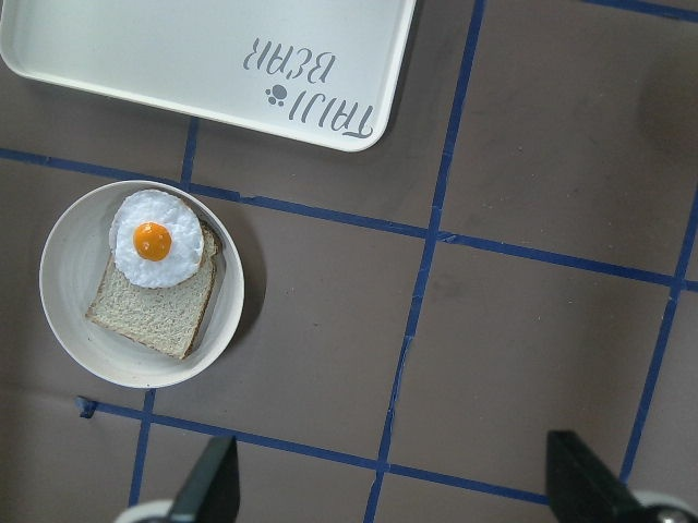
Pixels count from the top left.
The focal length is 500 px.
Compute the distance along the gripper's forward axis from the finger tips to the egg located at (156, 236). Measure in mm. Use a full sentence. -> Ignoring sideways offset, the egg located at (156, 236) is ahead of the fingertips along the gripper's pointing direction by 309 millimeters.
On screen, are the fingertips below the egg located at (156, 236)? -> Yes.
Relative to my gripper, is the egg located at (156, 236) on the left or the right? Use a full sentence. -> Compared with the jaws, the egg located at (156, 236) is off to the left.
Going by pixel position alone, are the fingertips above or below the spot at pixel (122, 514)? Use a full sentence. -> The fingertips appear above the spot at pixel (122, 514) in the 2D image.
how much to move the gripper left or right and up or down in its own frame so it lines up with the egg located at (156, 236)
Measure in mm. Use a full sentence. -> To center the egg located at (156, 236) on the tool axis, the gripper moves 192 millimeters left and 52 millimeters up.
